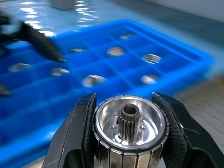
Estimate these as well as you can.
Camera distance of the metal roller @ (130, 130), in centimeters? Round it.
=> Roughly 7 centimeters
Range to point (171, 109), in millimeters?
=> Roughly 75 millimeters
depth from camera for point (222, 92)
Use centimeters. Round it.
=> Roughly 23 centimeters
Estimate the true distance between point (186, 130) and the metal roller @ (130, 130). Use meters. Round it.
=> Roughly 0.02 meters
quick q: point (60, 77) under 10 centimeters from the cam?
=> No
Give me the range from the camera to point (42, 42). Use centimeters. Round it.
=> Roughly 18 centimeters
